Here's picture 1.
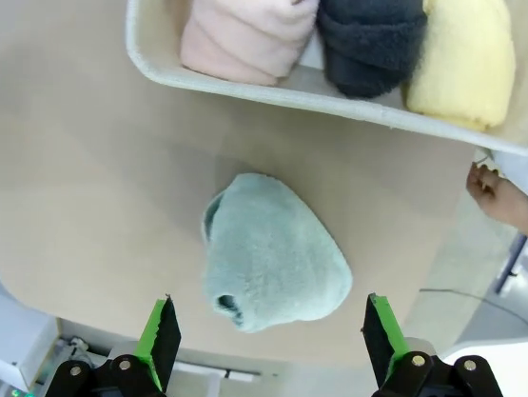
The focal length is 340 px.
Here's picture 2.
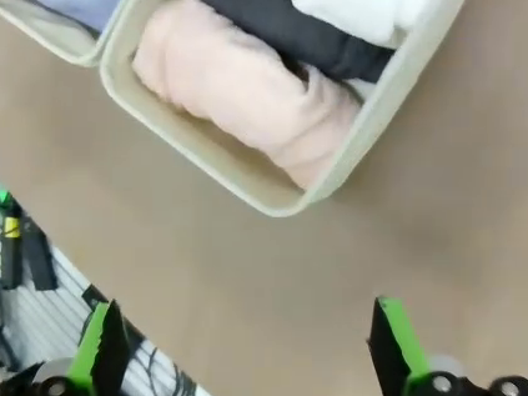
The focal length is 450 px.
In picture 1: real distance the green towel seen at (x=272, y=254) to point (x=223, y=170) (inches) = 6.1
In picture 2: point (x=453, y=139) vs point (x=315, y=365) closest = point (x=453, y=139)
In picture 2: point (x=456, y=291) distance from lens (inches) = 16.5
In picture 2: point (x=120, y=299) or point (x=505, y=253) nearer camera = point (x=505, y=253)
